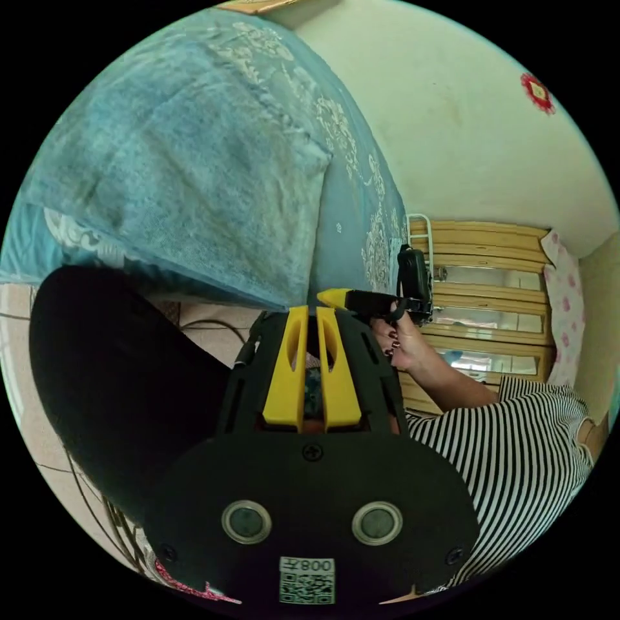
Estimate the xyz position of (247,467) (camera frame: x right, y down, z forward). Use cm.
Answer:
(-2.0, 4.7, 4.2)

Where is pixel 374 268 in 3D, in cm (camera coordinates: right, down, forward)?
(28.0, -21.1, 77.7)

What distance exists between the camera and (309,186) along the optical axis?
1.083ft

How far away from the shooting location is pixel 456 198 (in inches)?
45.82

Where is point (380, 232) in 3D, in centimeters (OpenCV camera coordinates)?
(35.3, -43.0, 85.1)

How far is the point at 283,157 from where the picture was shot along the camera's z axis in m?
0.261

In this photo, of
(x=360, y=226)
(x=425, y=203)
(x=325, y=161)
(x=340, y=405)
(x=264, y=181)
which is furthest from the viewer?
(x=425, y=203)

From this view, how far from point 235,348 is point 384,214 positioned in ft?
3.909

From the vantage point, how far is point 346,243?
53.9 centimetres

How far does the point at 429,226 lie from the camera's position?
5.106ft

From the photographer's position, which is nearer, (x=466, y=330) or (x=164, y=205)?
(x=164, y=205)

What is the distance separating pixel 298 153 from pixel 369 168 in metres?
0.703

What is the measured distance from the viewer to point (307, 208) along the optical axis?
333 mm

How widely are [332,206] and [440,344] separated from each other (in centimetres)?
199.2

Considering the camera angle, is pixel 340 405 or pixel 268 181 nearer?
pixel 340 405

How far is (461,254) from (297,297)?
2.114 metres

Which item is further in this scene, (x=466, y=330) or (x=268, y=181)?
(x=466, y=330)

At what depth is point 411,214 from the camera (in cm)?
161.7

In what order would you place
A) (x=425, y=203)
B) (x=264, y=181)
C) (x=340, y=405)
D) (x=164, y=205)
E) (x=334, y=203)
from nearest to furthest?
(x=340, y=405), (x=164, y=205), (x=264, y=181), (x=334, y=203), (x=425, y=203)

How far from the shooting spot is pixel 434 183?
1101 millimetres

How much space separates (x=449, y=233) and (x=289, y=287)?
7.044ft

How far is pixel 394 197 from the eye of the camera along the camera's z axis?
46.82 inches

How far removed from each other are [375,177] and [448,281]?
145.6 cm
